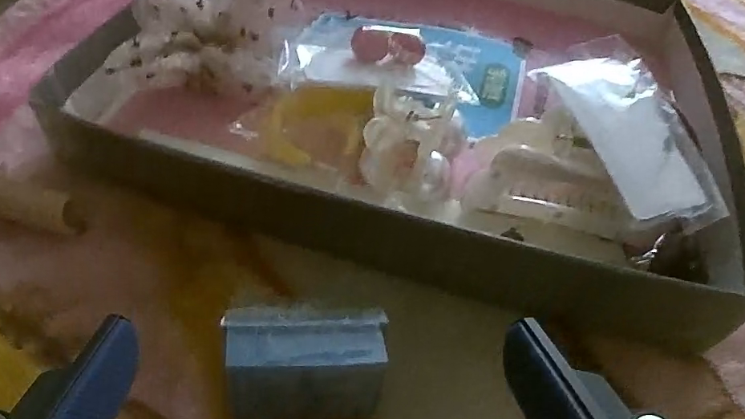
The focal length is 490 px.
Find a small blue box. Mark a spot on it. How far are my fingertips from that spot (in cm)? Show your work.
Where the fingertips would meet: at (323, 326), depth ≈ 12.9 cm
Small blue box: at (295, 364), depth ≈ 11.5 cm
Ahead = object depth - fingertip depth = 11.5 - 12.9 = -1.4 cm
Right of the fingertips ≈ -0.7 cm
Down from the fingertips ≈ 0.6 cm
Distance = sqrt(ahead^2 + right^2 + down^2) = sqrt((-1.4)^2 + (-0.7)^2 + 0.6^2) = 1.7 cm
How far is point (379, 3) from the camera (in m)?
0.291
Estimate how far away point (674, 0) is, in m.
0.235
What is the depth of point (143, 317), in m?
0.159
